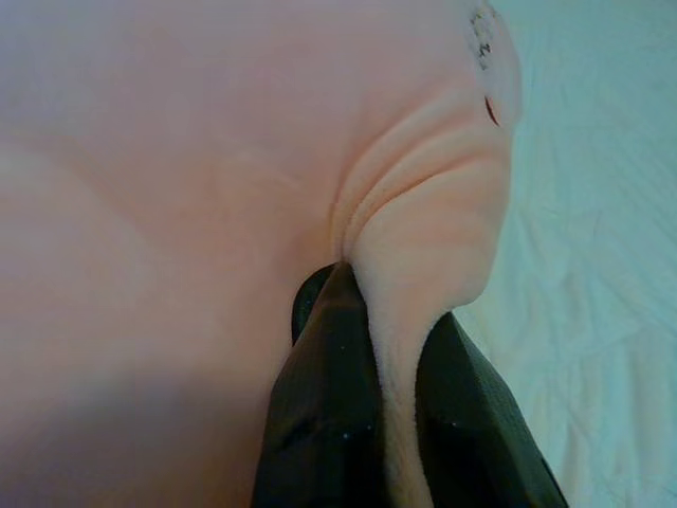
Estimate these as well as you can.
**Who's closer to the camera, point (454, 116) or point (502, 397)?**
point (502, 397)

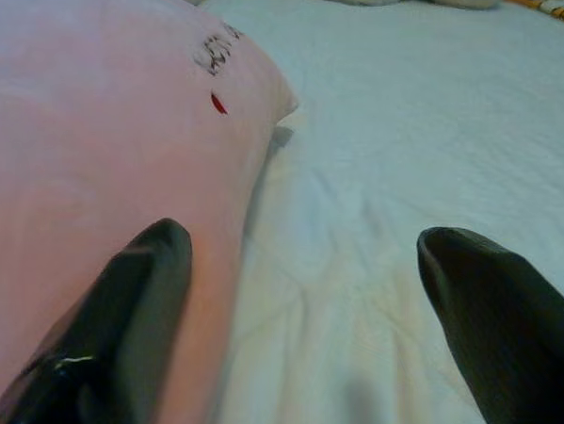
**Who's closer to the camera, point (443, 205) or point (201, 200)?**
point (201, 200)

